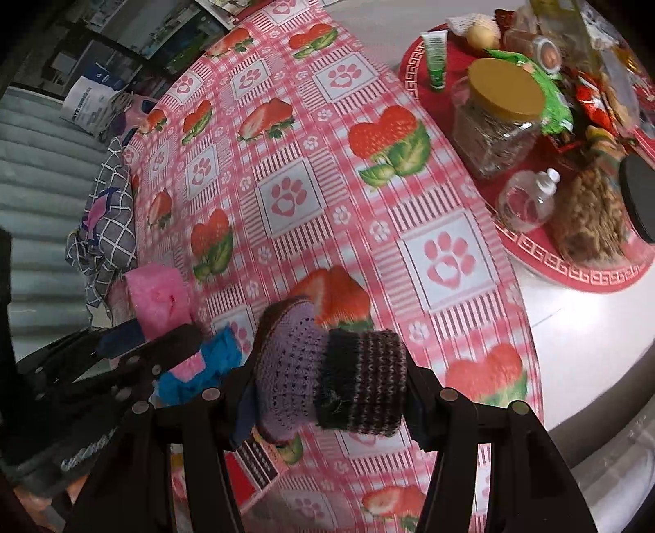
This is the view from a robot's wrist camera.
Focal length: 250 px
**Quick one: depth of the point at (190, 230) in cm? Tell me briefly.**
About 31.9 cm from the camera.

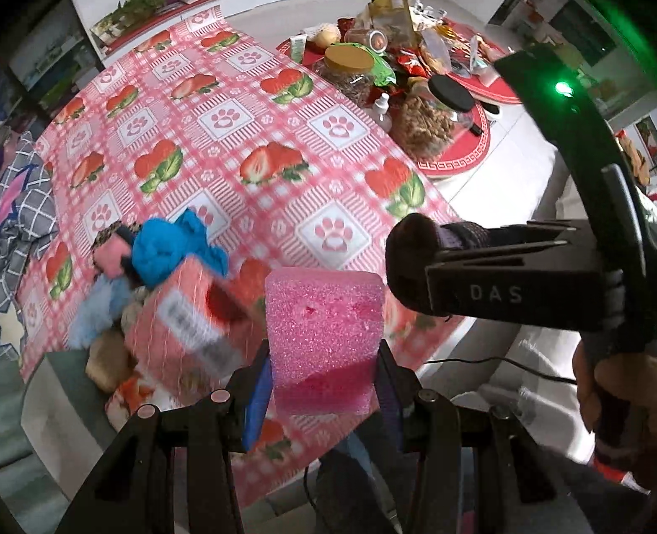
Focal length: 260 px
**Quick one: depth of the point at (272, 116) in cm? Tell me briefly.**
About 34.1 cm from the camera.

